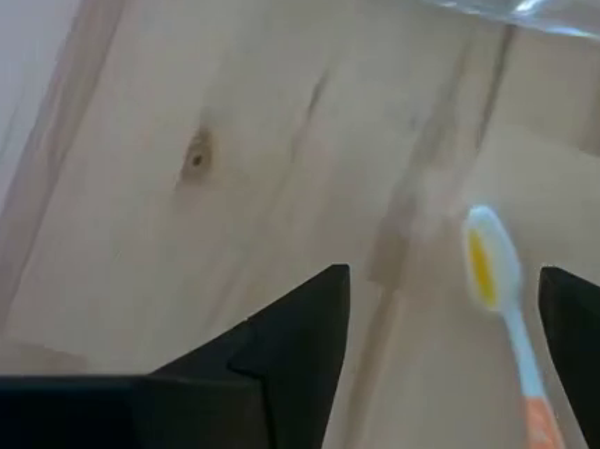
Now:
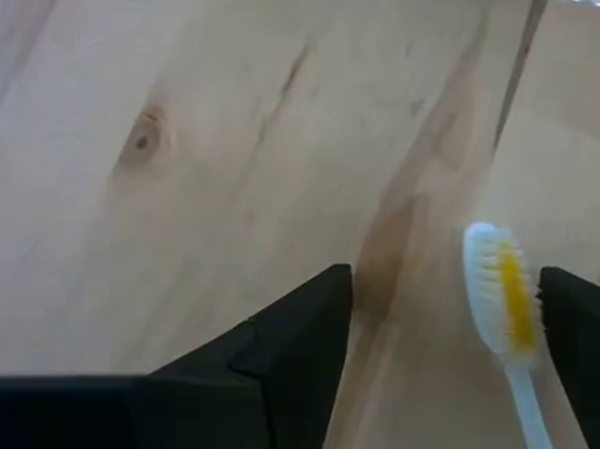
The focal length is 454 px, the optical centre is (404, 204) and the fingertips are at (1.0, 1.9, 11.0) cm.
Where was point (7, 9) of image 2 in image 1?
[74, 47]
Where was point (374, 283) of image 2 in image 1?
[387, 263]
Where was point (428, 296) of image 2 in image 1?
[431, 269]
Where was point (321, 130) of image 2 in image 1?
[341, 143]
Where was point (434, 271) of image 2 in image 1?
[435, 249]
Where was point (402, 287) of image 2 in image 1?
[410, 264]
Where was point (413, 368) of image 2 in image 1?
[423, 326]
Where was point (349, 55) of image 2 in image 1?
[359, 81]
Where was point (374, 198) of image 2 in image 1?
[385, 196]
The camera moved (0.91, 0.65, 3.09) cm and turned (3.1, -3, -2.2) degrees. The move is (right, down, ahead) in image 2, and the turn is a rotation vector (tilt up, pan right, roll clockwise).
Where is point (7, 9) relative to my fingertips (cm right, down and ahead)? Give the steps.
In image 1: (74, 47)
Lens distortion: small
Corrected for the turn = (74, 47) rotated by (-3.1, 3, 2.2) degrees = (120, 68)
Disparity in x = 120 - 7 = 113 px
Pixels from centre = 120 - 404 = -284 px
Depth = (focal length × move right - pixels from centre × move ahead) / disparity = (454 × 0.91 - (-284) × 3.09) / 113 = (413.14 - (-877.56)) / 113 = 1290.7 / 113 = 11.4 cm
Right of the camera ≈ -10.1 cm
Down from the camera ≈ -5.0 cm
From the fingertips = (right, down, depth) - fingertips = (-10.1, -5.0, 11.4) - (1.0, 1.9, 11.0) = (-11.1, -6.9, 0.4) cm
Between the fingers? no
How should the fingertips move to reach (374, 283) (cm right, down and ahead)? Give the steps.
In image 1: (387, 263)
Lens distortion: small
Corrected for the turn = (387, 263) rotated by (-3.1, 3, 2.2) degrees = (408, 288)
Disparity in x = 408 - 374 = 34 px
Pixels from centre = 408 - 404 = 4 px
Depth = (focal length × move right - pixels from centre × move ahead) / disparity = (454 × 0.91 - 4 × 3.09) / 34 = (413.14 - 12.36) / 34 = 400.78 / 34 = 11.8 cm
Right of the camera = (x - centre x) × depth / focal length = (374 - 404) × 11.8 / 454 = -0.8 cm
Down from the camera = (y - centre y) × depth / focal length = (283 - 204) × 11.8 / 454 = 2.1 cm
From the fingertips = (right, down, depth) - fingertips = (-0.8, 2.1, 11.8) - (1.0, 1.9, 11.0) = (-1.8, 0.2, 0.8) cm
Between the fingers? maybe
